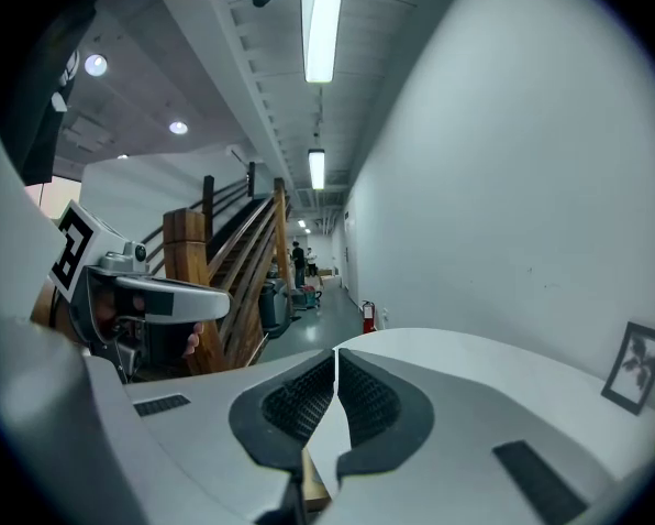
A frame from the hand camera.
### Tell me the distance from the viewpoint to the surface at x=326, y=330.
2.25 m

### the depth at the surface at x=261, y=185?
4.86 m

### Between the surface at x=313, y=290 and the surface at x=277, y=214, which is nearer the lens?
the surface at x=277, y=214

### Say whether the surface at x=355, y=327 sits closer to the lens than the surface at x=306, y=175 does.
yes

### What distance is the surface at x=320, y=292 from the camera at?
3.66 m

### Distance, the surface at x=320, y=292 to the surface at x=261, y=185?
3.85 m

